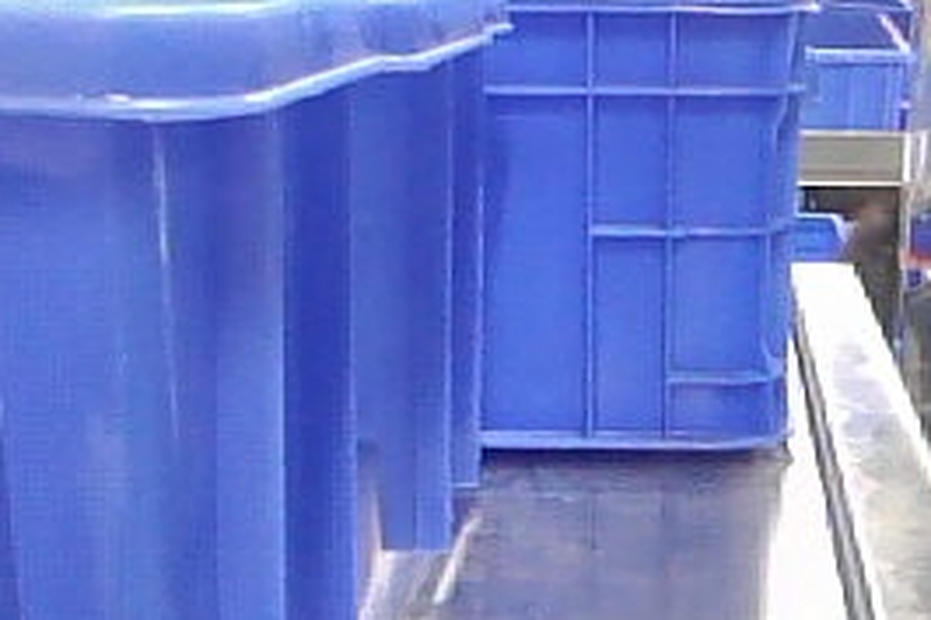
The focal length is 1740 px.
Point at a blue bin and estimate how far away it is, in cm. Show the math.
Location: (642, 117)
Opposite edges: (632, 446), (646, 1)
Apparent size = √((646 − 632)² + (446 − 1)²) = 445 px
Physical size ≈ 16.3 cm
Distance from the camera = focal length × physical size ÷ apparent size = 1740 × 16.3 ÷ 445 = 63.7 cm
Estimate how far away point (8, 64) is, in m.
0.230
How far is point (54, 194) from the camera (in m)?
0.243
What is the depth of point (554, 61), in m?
0.623
